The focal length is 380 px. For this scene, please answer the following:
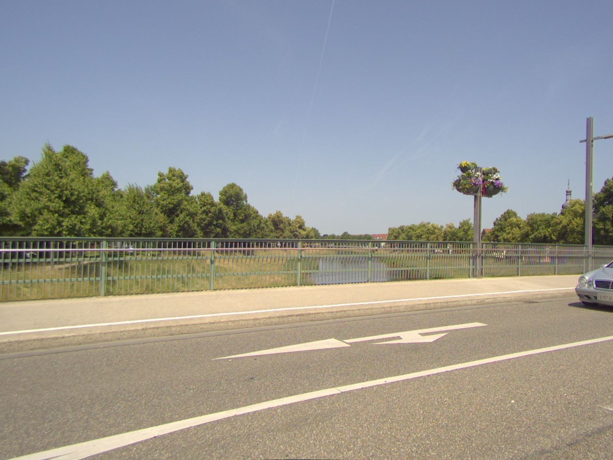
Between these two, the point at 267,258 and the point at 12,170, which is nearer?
the point at 267,258

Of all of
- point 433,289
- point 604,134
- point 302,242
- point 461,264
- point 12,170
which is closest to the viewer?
point 433,289

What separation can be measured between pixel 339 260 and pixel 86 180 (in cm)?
2907

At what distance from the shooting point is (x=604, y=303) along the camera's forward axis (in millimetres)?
9103

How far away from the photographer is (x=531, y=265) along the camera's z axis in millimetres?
15870

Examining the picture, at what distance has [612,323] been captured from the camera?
6857 mm

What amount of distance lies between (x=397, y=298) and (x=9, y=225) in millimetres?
35027

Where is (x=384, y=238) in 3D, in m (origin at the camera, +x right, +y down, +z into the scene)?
(2.52, 0.28, 12.26)

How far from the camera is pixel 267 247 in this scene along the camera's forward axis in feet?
33.7

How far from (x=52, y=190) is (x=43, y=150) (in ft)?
9.72

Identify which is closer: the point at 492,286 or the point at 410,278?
the point at 492,286

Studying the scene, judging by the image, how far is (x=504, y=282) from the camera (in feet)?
39.6

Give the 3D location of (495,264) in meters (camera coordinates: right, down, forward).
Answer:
(7.37, 1.29, 14.74)

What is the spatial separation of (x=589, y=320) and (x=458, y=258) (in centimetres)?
685

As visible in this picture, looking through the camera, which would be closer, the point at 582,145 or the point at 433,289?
the point at 433,289

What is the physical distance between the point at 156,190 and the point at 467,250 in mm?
66302

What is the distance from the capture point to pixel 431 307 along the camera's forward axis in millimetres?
8540

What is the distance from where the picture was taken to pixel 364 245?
11.7 m

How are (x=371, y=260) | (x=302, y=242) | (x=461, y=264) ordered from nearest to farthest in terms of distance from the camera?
(x=302, y=242)
(x=371, y=260)
(x=461, y=264)

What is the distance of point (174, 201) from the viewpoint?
215 ft

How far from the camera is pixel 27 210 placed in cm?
2376

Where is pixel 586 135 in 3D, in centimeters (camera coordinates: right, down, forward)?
(1284, -417, 1743)

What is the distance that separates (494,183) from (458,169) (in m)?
1.52
